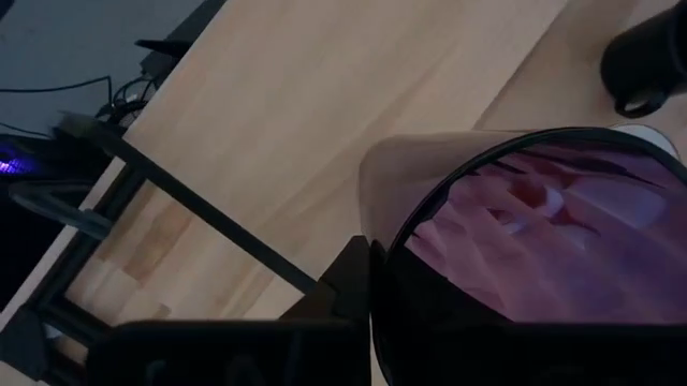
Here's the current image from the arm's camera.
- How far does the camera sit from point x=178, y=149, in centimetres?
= 23.8
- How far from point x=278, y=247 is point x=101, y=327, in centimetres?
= 26.3
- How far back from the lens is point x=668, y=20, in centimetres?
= 33.2
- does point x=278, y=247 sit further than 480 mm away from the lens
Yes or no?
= No.
